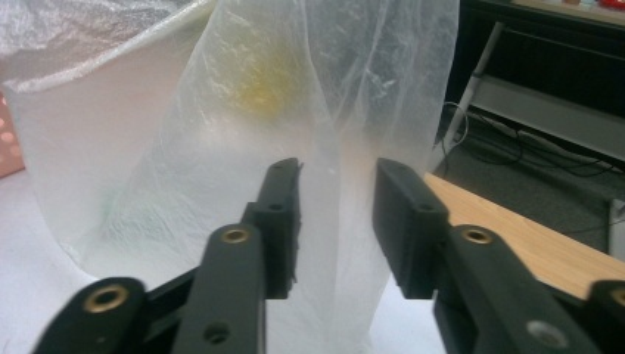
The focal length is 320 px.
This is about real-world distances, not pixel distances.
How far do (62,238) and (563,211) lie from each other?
163.7 cm

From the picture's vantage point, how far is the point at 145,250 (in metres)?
0.23

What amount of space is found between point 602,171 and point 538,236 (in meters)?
1.64

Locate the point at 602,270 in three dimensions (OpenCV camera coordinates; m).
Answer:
(0.274, 0.089, 0.301)

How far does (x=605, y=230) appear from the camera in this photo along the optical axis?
1.25 metres

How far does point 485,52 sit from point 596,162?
774mm

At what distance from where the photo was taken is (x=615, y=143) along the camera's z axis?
1.24 m

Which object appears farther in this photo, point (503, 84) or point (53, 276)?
point (503, 84)

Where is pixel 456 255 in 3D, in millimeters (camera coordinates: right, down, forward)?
(30, 16, 66)

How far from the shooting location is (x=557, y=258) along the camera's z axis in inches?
12.12

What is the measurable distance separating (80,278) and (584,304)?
0.29 meters

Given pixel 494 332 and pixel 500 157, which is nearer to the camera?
pixel 494 332

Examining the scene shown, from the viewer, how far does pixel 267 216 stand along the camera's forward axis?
7.7 cm

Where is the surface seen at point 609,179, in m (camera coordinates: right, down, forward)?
(1.389, 0.012, 1.486)

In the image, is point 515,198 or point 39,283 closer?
point 39,283

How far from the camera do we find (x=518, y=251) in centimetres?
31.0

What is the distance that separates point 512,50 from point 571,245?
3.982ft

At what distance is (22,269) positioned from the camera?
237 mm

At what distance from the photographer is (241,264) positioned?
0.06 metres

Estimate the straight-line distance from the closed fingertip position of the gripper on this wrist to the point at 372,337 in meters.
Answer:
0.15

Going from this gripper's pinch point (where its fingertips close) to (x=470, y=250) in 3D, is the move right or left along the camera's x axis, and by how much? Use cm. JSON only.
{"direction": "right", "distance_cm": 2.4}

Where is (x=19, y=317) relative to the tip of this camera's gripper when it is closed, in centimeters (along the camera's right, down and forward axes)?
(-20.2, 8.7, 9.9)

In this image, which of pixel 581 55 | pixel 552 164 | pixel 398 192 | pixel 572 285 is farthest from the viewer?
pixel 552 164

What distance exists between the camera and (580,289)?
28.3 centimetres

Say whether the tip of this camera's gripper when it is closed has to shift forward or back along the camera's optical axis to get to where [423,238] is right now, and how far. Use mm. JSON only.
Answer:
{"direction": "back", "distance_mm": 37}

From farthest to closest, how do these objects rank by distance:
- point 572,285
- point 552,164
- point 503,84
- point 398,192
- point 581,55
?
point 552,164 → point 503,84 → point 581,55 → point 572,285 → point 398,192

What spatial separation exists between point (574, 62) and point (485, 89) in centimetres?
30.2
